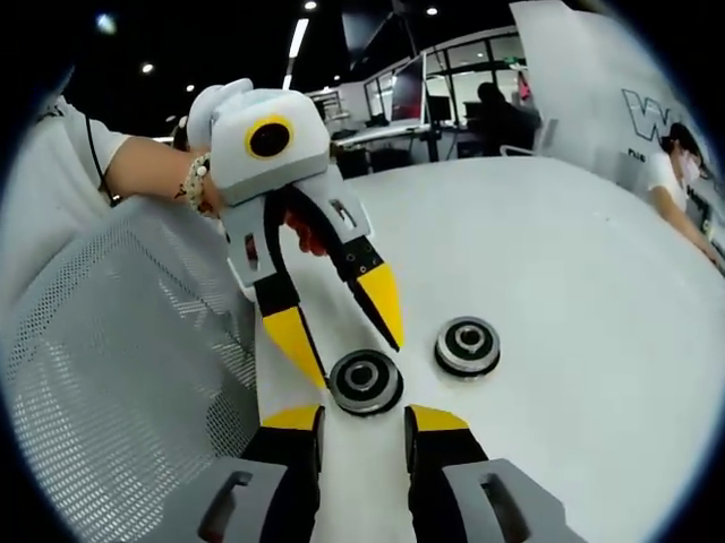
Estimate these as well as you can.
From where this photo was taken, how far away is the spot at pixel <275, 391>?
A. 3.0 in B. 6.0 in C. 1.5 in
B
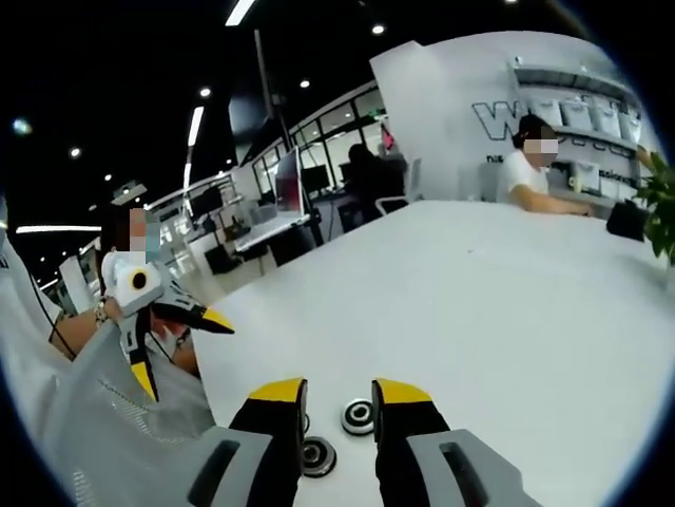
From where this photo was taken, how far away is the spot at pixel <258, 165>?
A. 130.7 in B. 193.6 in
B
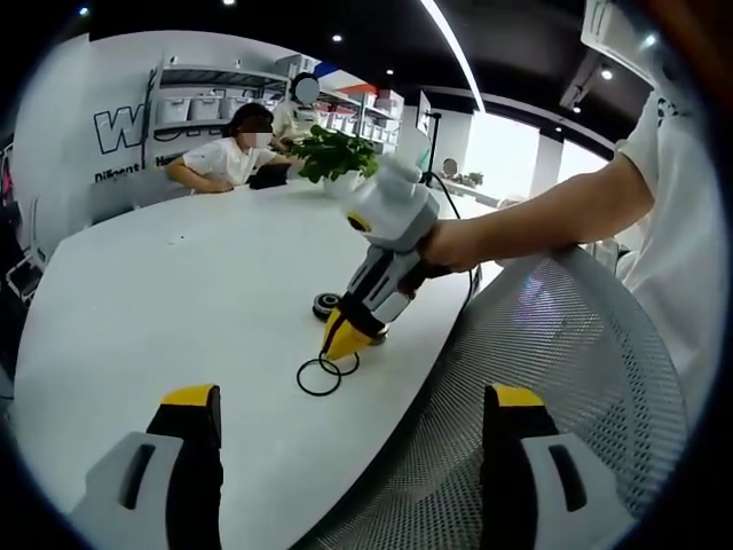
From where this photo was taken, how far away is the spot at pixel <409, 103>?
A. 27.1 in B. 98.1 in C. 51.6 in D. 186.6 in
D
